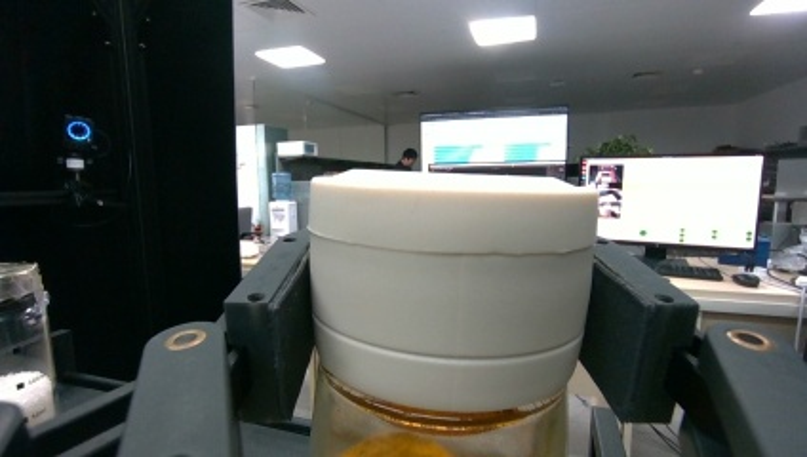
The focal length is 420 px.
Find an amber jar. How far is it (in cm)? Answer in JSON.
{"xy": [448, 258], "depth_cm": 6.4}
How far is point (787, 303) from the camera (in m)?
1.171
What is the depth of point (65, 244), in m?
1.177
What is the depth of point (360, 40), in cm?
372.4
